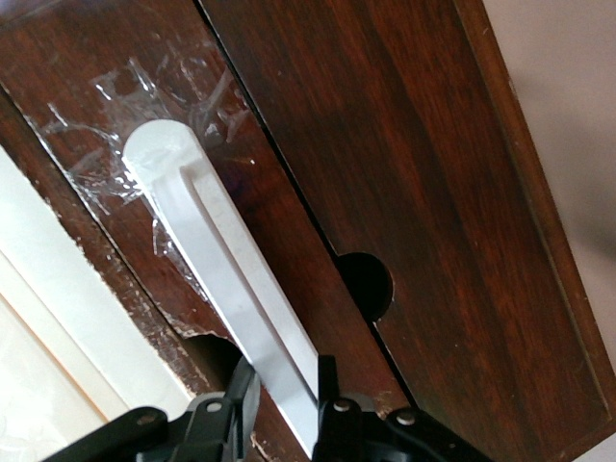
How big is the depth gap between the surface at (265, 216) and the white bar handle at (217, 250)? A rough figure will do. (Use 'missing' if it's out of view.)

34 millimetres

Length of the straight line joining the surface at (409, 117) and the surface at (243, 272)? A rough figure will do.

108 millimetres

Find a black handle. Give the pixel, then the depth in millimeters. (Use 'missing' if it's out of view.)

missing

